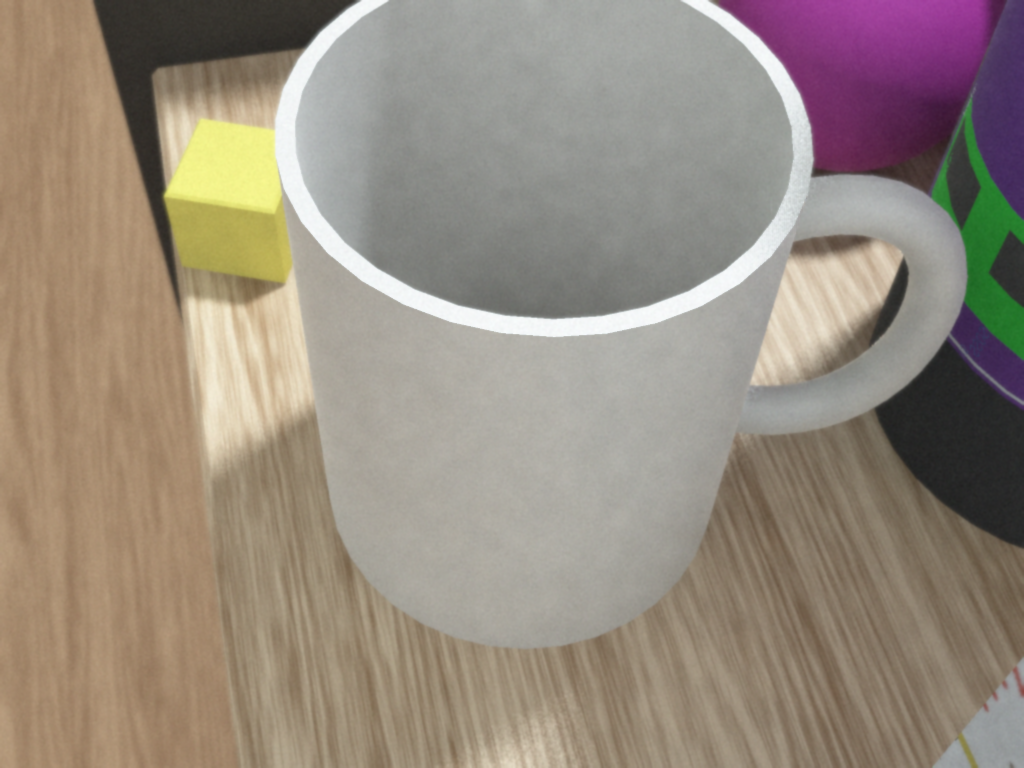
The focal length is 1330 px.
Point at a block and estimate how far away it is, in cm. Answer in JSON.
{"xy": [230, 203], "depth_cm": 29.6}
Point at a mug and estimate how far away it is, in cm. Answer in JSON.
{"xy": [561, 218], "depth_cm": 27.7}
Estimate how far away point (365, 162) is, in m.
0.243
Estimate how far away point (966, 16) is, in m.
0.294
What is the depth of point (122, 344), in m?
1.183
